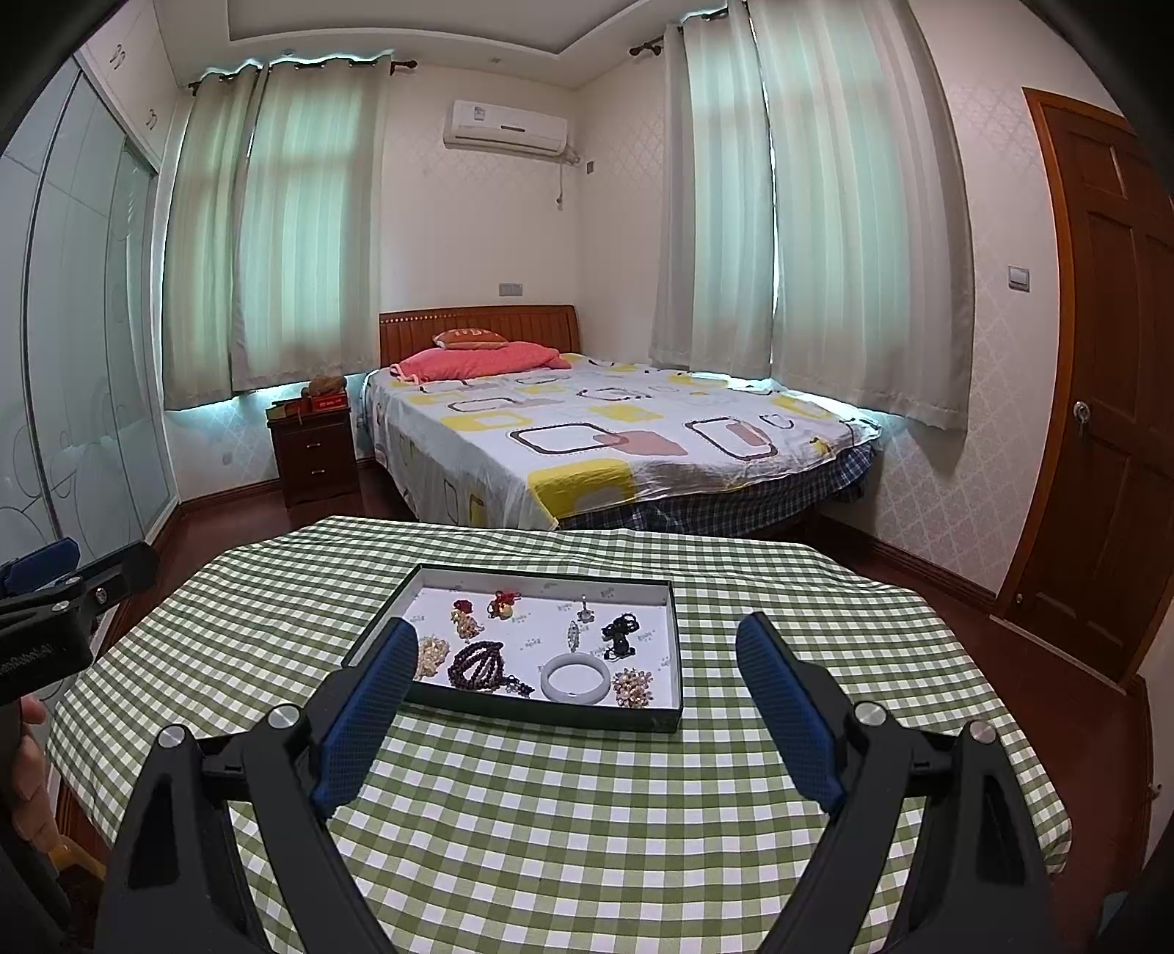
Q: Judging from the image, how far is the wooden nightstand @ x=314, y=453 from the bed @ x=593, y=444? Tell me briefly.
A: roughly 179.3 cm
